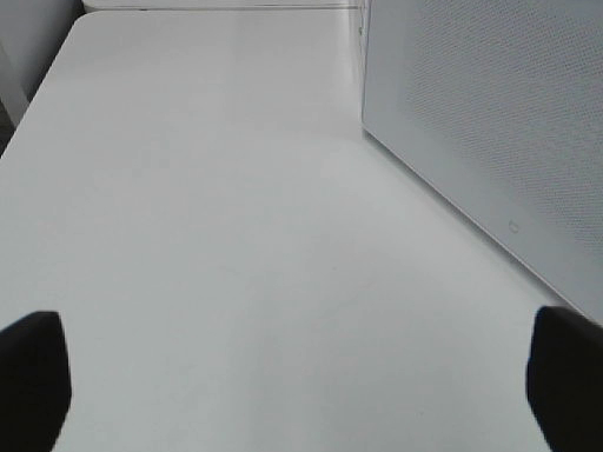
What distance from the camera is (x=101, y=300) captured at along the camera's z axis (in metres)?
0.418

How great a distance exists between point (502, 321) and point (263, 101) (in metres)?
0.299

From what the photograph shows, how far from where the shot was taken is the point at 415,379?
1.216 ft

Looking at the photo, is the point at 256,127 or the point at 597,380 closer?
the point at 597,380

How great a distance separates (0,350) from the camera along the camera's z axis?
0.099 m

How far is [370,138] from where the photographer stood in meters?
0.517

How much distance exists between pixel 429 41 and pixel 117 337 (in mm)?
293

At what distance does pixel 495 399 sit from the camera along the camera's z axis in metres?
0.361

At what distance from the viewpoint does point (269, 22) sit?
64.7 cm

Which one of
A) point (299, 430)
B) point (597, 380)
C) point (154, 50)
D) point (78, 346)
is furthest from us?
point (154, 50)

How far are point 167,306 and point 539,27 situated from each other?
29.4 cm

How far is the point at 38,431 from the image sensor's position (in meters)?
0.109

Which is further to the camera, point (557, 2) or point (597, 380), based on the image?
point (557, 2)

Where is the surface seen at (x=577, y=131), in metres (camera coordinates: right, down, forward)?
(0.153, -0.053, 0.323)

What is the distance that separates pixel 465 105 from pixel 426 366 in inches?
6.87

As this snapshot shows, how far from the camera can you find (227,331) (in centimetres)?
39.7

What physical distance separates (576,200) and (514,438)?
144 mm

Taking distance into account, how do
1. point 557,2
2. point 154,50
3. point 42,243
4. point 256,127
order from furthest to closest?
point 154,50
point 256,127
point 42,243
point 557,2

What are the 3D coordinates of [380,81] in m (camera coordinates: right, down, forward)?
(0.064, -0.117, 0.466)

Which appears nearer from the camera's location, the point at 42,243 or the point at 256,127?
the point at 42,243

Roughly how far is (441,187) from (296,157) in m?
0.127

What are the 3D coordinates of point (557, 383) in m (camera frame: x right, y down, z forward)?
(0.048, 0.029, 0.112)

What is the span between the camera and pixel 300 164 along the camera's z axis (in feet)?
1.640
